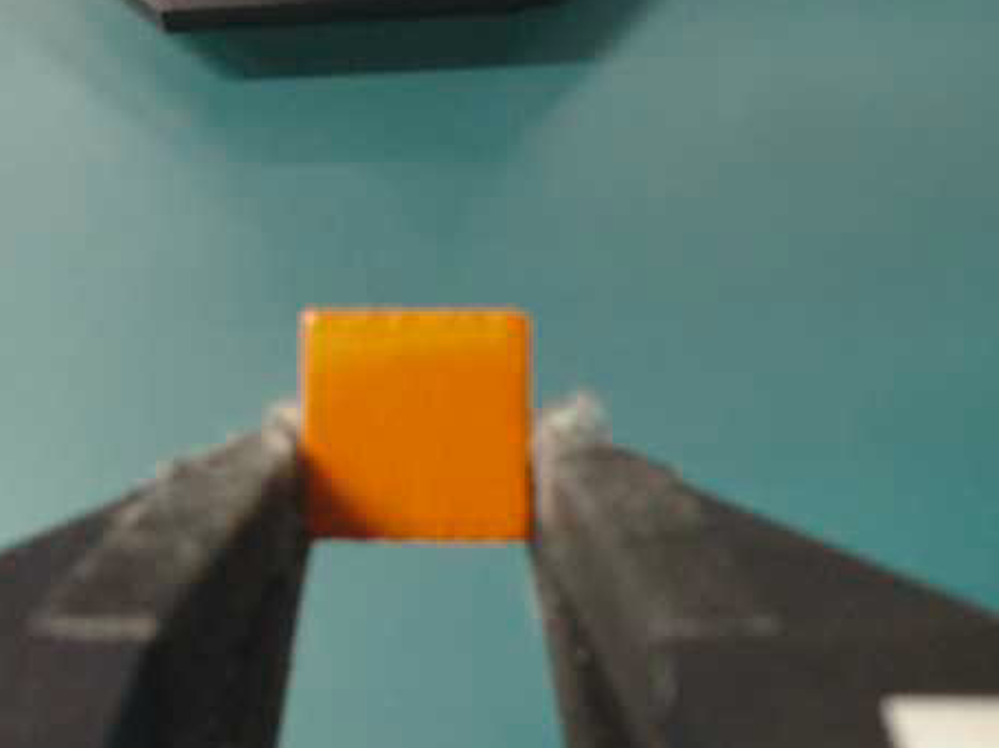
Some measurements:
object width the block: 0.023 m
